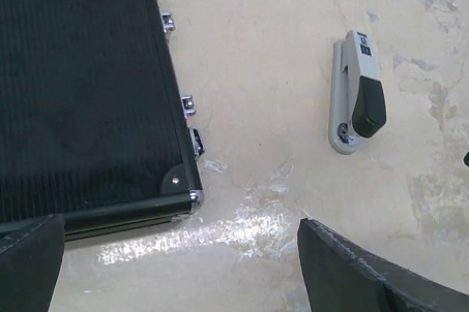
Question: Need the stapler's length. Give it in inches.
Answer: ~5.5 inches

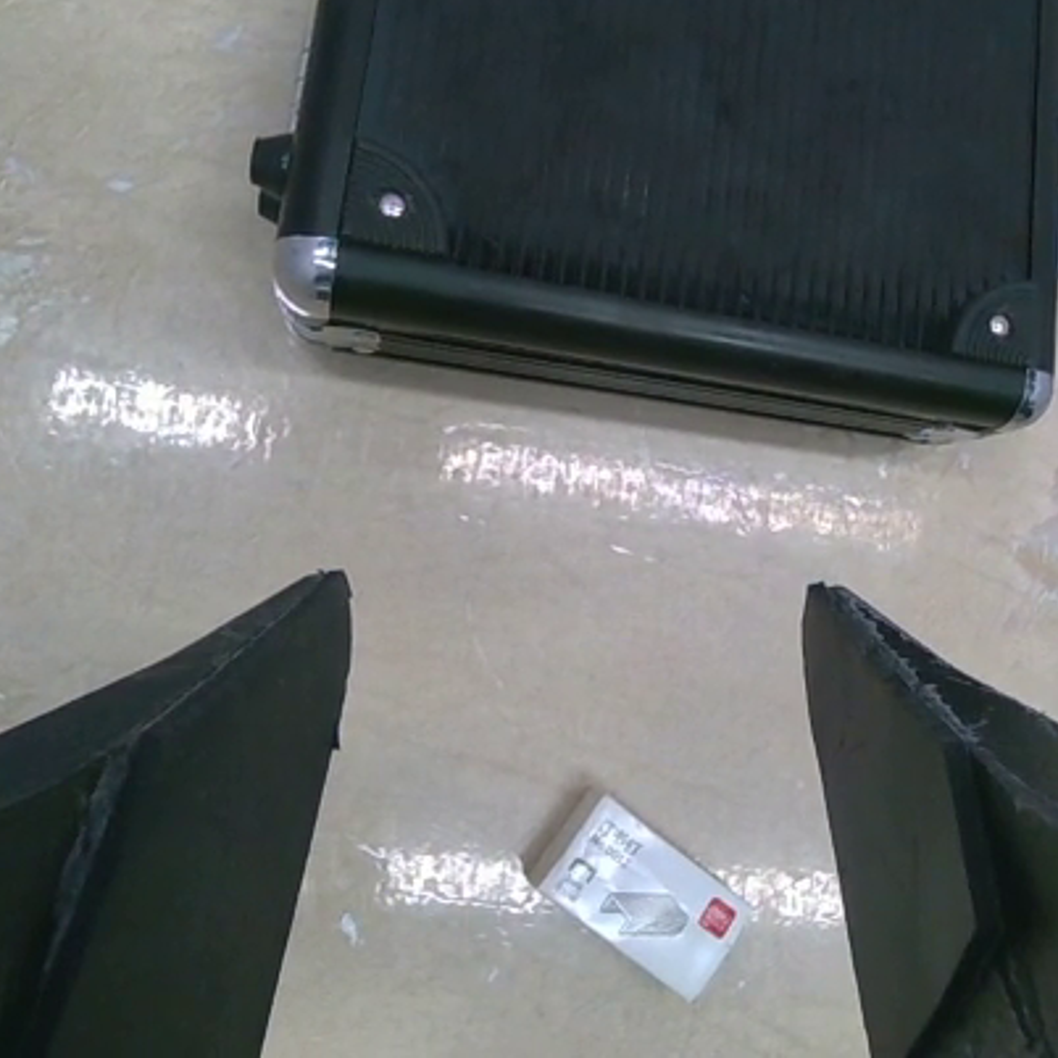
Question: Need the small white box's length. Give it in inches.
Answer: ~2.2 inches

